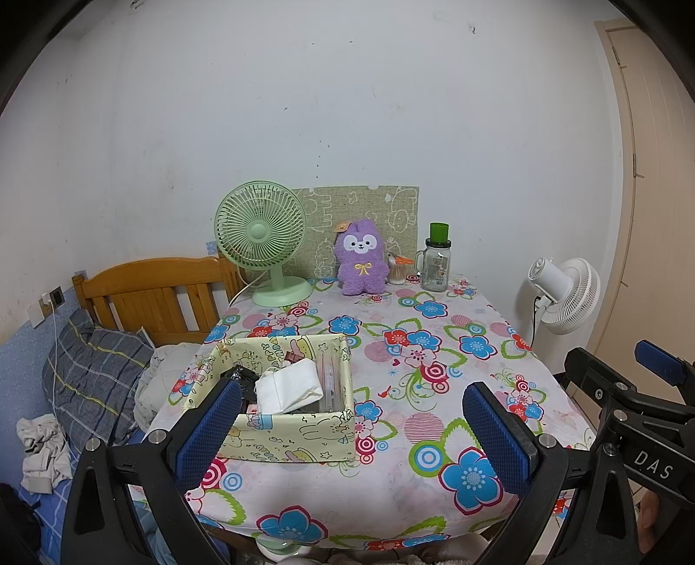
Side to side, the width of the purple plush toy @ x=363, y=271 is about 12 centimetres.
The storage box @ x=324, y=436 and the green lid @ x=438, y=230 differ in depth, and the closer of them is the storage box.
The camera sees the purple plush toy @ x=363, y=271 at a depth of 70 centimetres.
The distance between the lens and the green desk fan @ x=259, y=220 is 54 centimetres.
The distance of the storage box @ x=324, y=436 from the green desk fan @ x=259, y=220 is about 46 centimetres.
